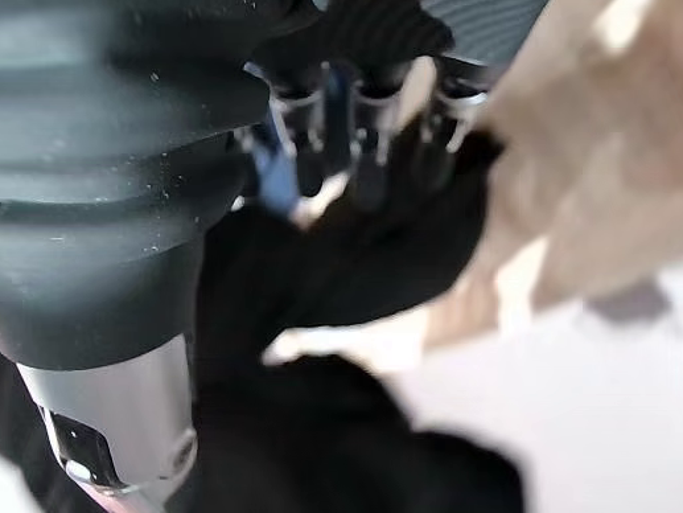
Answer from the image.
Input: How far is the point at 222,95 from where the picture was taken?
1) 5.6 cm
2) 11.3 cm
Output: 1
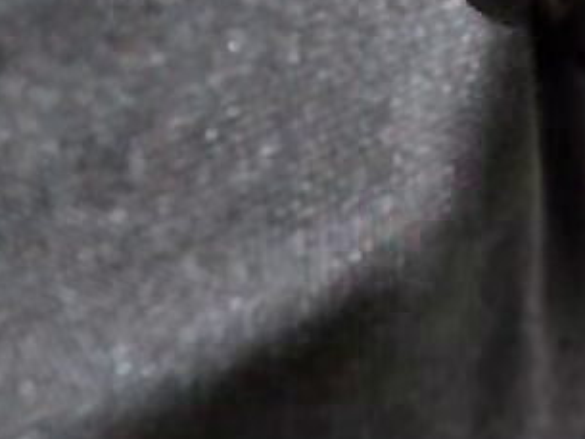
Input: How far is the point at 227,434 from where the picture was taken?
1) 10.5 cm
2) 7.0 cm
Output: 2
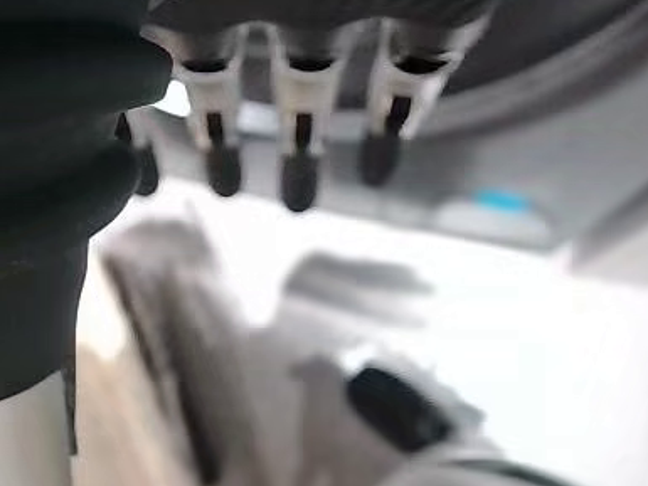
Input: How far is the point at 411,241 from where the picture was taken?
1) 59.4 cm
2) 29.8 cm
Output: 1
